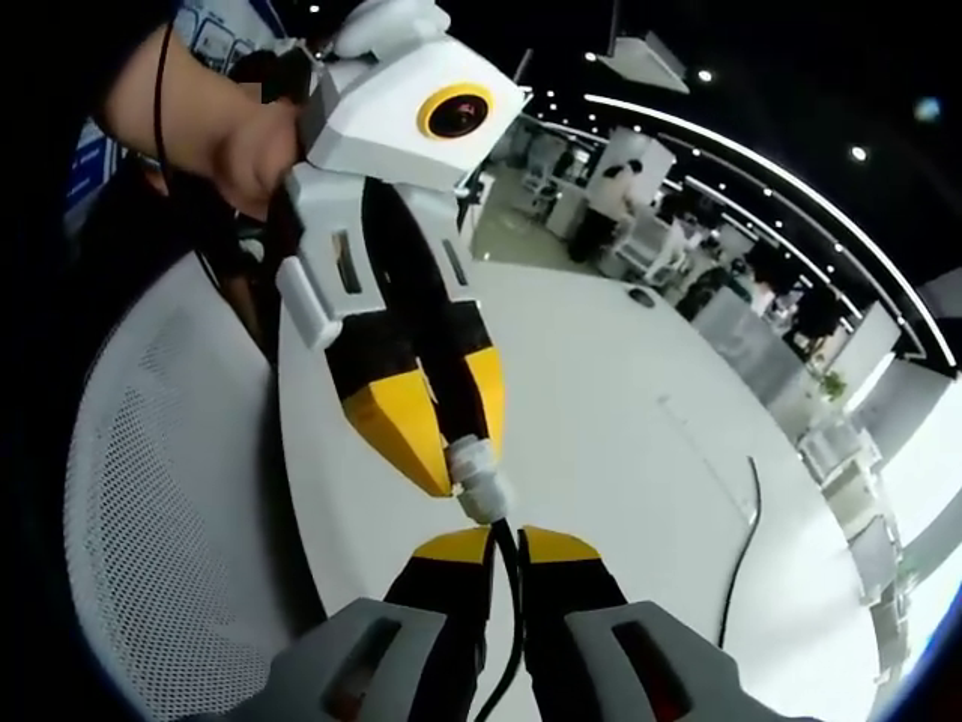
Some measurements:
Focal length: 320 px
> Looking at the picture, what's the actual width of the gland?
0.6 inches
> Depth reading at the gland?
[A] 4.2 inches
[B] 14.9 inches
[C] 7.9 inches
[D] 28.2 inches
A
